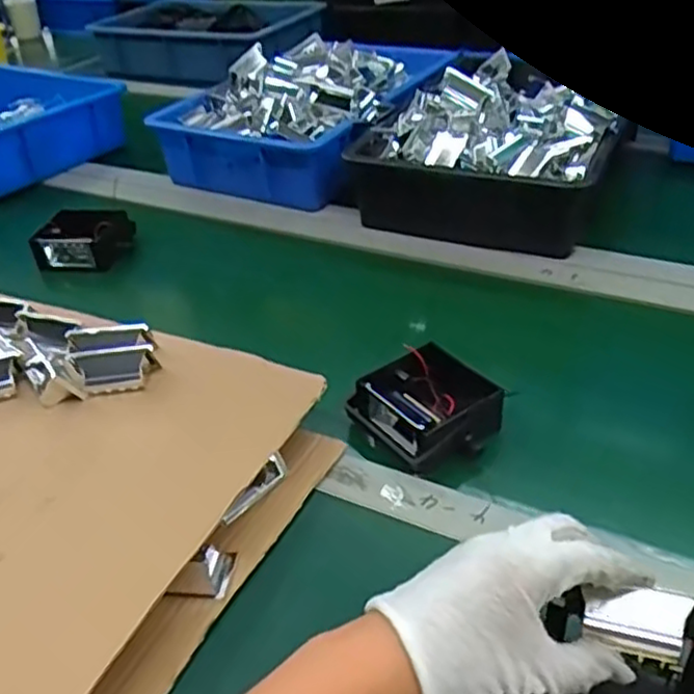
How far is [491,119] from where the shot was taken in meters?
0.884

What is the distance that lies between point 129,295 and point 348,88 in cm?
41.0

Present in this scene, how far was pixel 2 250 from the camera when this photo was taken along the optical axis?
3.495ft

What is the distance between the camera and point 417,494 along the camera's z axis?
521 mm

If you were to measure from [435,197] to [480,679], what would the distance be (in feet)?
1.886

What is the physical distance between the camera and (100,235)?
84.0 centimetres

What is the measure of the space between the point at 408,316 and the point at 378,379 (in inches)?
23.01

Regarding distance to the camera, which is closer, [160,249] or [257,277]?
[160,249]

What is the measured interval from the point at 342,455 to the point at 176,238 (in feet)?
1.587

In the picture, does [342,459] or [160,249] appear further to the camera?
[160,249]

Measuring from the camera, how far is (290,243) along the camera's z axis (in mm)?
1024

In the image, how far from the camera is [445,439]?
54.3 centimetres

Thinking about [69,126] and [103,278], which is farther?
[69,126]

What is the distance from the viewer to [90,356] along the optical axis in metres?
0.568

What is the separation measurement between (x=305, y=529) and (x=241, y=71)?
73.4 cm

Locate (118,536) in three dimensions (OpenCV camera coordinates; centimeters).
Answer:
(-16.9, 14.1, 54.2)

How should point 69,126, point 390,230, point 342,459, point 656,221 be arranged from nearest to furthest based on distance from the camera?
point 342,459 < point 390,230 < point 656,221 < point 69,126

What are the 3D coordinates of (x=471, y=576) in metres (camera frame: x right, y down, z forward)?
(0.058, 0.107, 0.340)

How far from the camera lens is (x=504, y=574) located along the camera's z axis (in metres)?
0.335

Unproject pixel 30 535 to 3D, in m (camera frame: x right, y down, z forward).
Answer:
(-0.218, 0.130, 0.503)

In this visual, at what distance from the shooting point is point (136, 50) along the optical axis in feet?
4.722

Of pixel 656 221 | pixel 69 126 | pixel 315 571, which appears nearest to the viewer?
pixel 315 571

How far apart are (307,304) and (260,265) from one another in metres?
0.111
